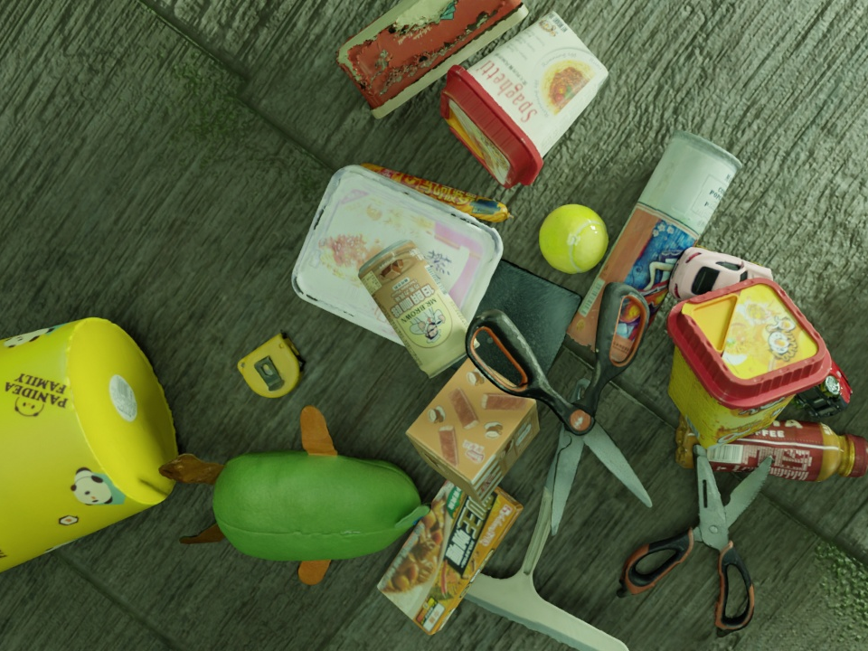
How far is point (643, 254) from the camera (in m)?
0.74
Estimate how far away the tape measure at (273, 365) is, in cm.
82.9
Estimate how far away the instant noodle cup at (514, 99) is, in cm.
75.6
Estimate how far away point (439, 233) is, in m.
0.77
